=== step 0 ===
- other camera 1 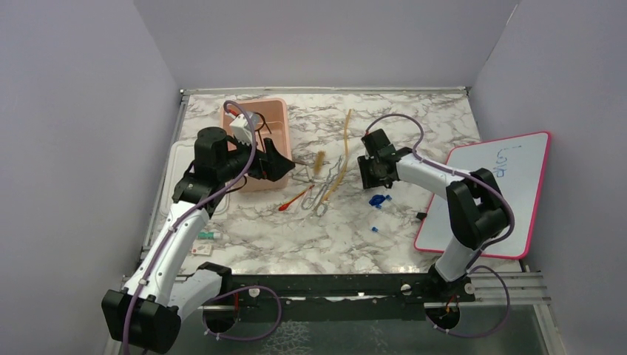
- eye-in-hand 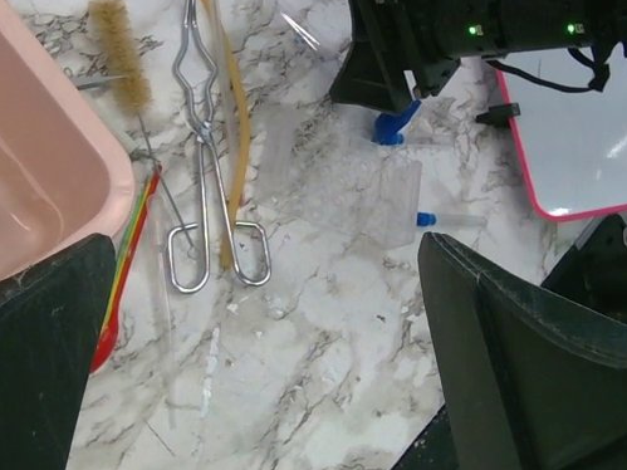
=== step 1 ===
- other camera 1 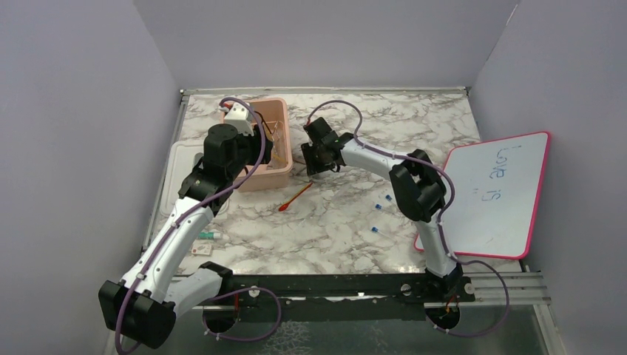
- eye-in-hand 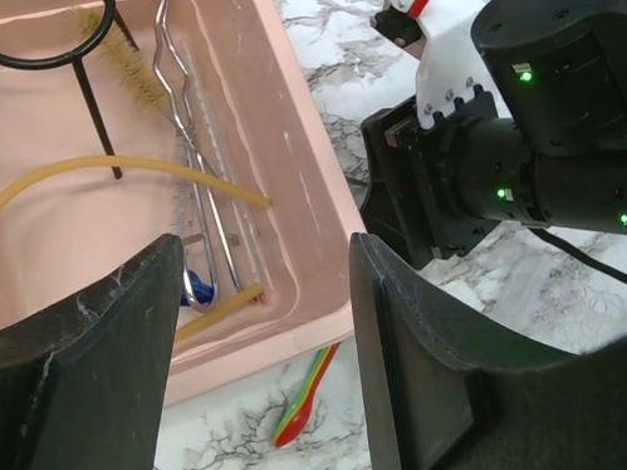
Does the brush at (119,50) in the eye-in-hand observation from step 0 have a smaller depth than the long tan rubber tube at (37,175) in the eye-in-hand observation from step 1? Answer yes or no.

No

